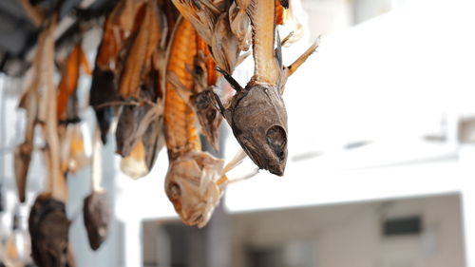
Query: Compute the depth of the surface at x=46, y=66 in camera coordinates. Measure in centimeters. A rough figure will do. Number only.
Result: 145
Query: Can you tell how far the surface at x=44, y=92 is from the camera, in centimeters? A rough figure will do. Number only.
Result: 144
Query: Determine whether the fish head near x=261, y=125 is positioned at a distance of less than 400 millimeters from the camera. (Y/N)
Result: N
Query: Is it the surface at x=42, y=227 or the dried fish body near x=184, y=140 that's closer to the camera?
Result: dried fish body near x=184, y=140
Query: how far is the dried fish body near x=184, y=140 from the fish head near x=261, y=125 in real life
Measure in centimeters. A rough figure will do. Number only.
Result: 27
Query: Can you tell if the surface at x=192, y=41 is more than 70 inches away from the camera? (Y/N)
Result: N
